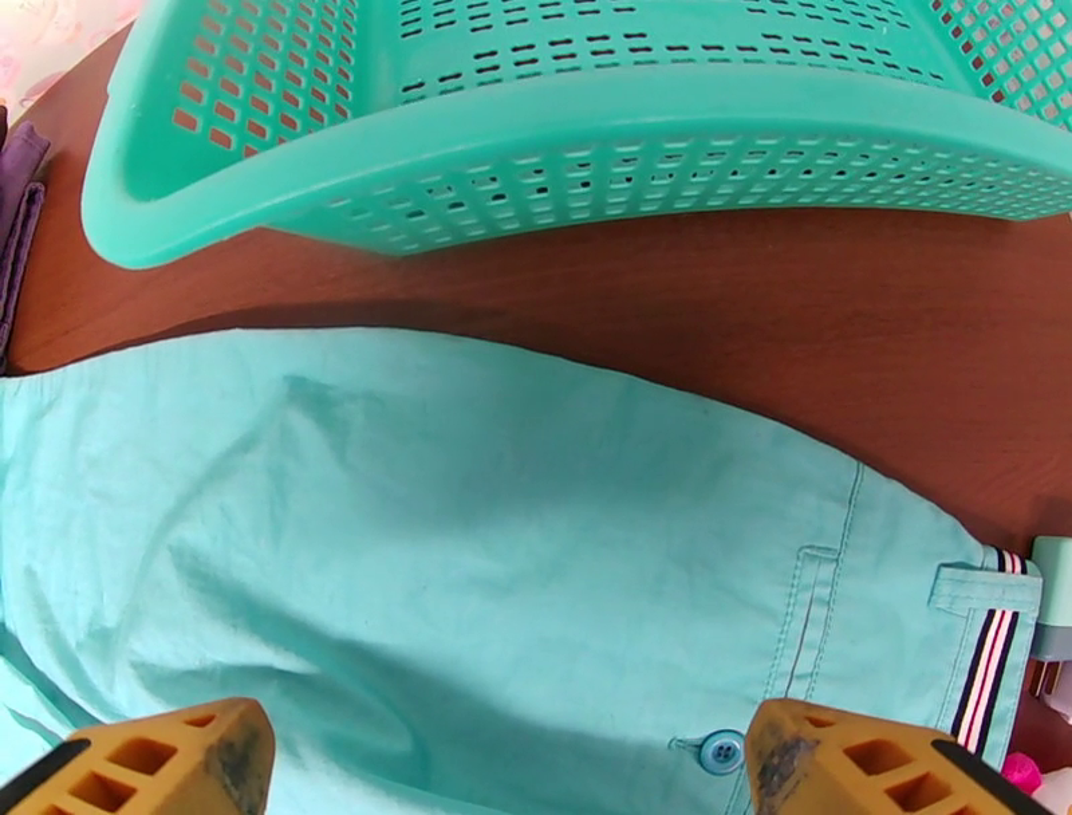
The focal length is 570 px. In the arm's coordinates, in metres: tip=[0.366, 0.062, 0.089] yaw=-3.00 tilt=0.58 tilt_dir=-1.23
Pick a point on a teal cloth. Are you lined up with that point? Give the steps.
Teal cloth: pixel (493, 575)
Where the gripper would land: (565, 635)
Offset right in the picture ≈ -0.021 m
Offset up in the picture ≈ 0.018 m
Picture right, in the arm's axes = (cos(yaw), sin(yaw)) = (cos(-3.00), sin(-3.00)) = (-0.990, -0.141)
Picture up, in the arm's axes = (-sin(yaw), cos(yaw)) = (0.141, -0.990)
Move = offset right × picture right + offset up × picture up = -0.021 × (-0.990, -0.141) + 0.018 × (0.141, -0.990) = (0.023, -0.015) m
Target = tip + move = (0.366, 0.062) + (0.023, -0.015) = (0.389, 0.047) m
Distance to move = √(0.023² + (-0.015)²) = 0.027 m
Lined up (within 0.02 m)? 0.027 ≥ 0.02, so no
